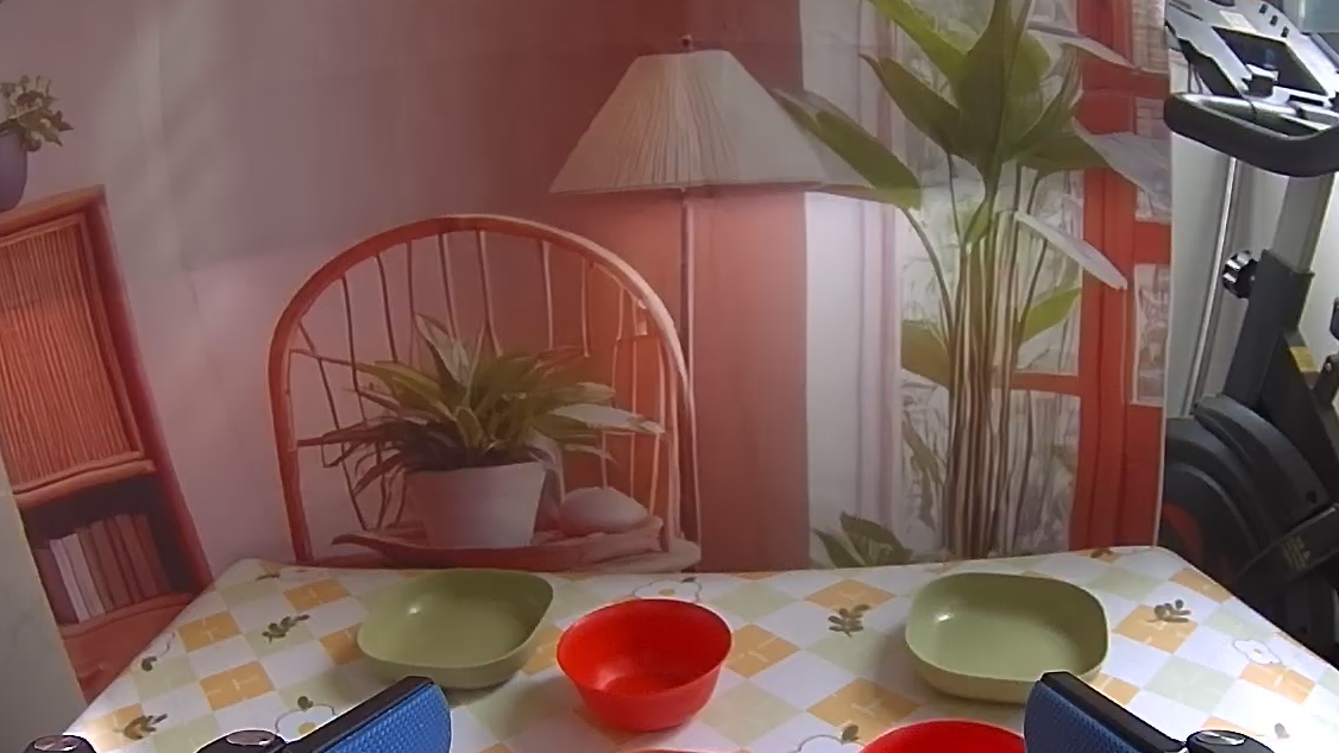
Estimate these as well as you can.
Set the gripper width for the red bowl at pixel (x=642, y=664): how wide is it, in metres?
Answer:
0.113 metres
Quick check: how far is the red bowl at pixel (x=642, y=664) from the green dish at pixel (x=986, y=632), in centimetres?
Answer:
26.7 centimetres
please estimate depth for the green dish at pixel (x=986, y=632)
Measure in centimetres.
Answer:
67.4 centimetres
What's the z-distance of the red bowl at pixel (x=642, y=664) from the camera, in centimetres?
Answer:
64.3 centimetres
